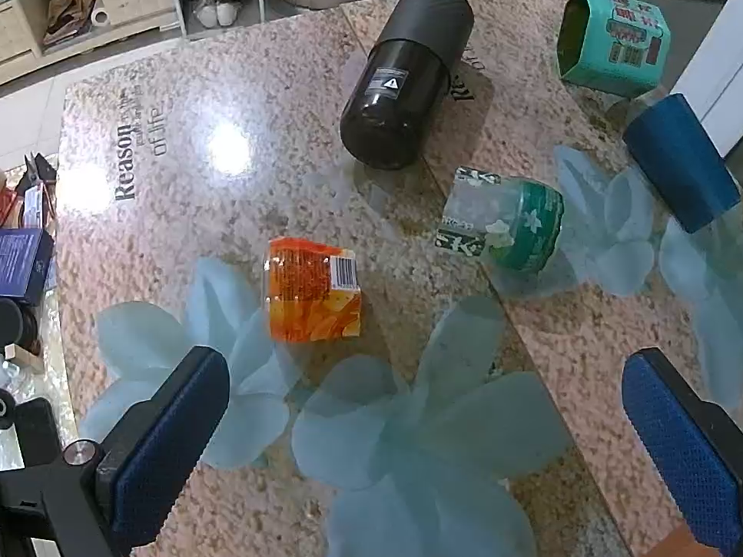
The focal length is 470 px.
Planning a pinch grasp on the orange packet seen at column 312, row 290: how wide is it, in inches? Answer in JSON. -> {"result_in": 2.2}
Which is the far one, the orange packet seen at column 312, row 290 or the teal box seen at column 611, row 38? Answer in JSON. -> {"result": "teal box"}
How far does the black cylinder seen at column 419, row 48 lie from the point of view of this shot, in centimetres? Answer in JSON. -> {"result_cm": 36.0}
